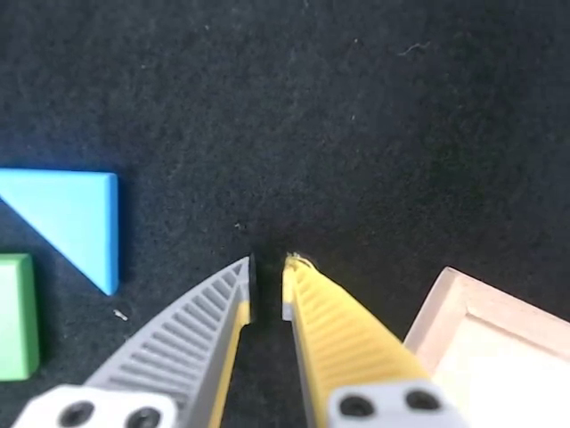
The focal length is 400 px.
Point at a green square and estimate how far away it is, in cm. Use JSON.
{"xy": [16, 316], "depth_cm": 11.2}
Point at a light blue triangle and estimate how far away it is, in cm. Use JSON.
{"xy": [71, 214], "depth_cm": 11.0}
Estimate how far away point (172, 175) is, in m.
0.119
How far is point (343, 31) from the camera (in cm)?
11.8
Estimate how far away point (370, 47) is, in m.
0.119
